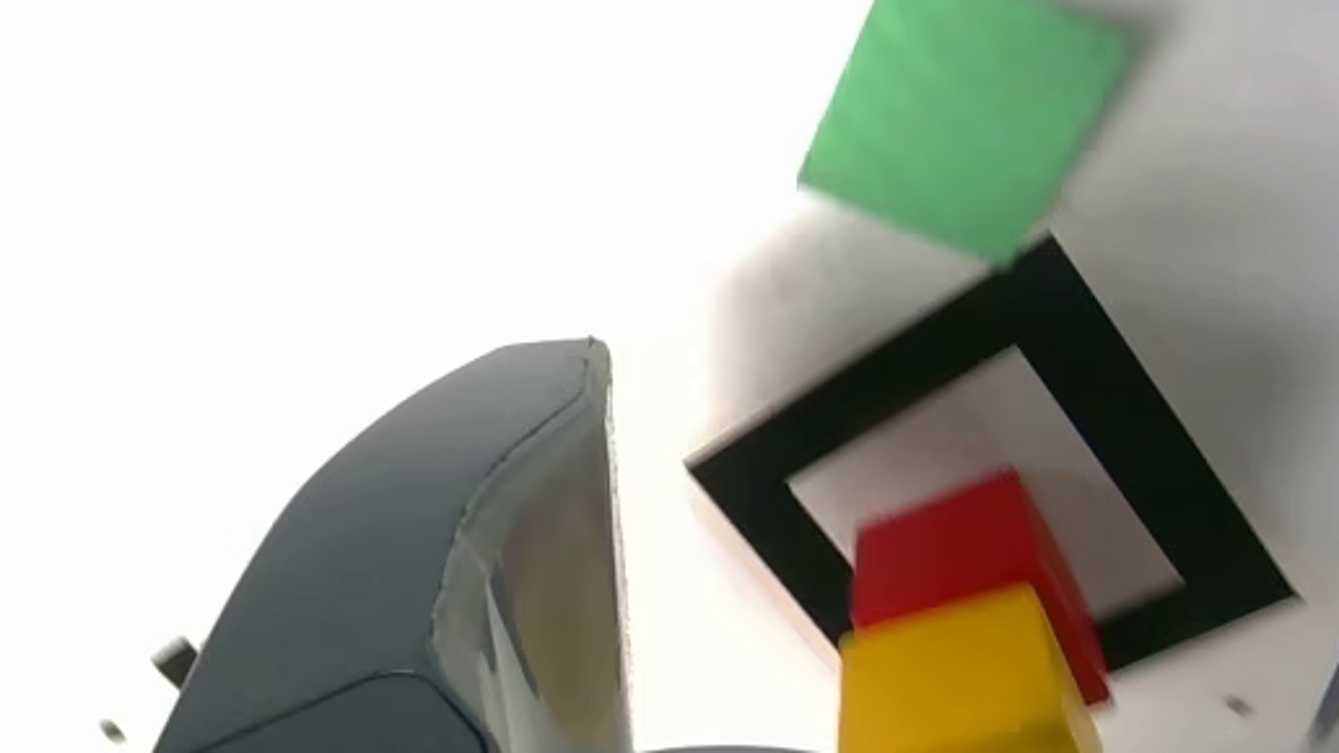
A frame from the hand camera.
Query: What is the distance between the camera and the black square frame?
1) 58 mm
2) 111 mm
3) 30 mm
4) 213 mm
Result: 4
